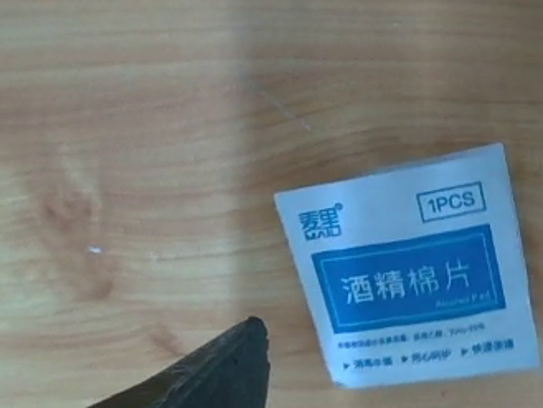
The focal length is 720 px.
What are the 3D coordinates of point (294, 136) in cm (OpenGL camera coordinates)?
(0.5, 1.4, -15.7)

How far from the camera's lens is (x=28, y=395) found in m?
0.19

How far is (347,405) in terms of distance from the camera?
0.560ft

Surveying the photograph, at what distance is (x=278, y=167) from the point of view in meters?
0.16

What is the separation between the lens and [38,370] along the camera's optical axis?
184mm

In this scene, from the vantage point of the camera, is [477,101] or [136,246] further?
[136,246]

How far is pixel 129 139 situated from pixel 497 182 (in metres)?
0.08

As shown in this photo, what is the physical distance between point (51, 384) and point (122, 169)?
0.06m

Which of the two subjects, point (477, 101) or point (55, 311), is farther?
point (55, 311)

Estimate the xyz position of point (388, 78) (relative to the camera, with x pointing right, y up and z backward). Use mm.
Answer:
(24, 26, -149)

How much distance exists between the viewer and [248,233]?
16.4 centimetres

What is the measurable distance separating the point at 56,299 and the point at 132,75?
0.183 feet

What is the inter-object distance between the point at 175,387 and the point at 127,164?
69 millimetres

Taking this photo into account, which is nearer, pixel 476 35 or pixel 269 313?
pixel 476 35

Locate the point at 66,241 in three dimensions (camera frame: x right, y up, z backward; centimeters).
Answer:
(-4.4, -0.9, -17.4)

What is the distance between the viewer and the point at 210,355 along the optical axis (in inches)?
4.92

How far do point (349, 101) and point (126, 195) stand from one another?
0.05 metres

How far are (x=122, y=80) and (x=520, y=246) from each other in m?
0.09

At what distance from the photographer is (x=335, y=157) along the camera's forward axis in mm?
156

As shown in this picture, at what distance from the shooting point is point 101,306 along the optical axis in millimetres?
176

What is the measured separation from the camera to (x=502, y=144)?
14.7 centimetres
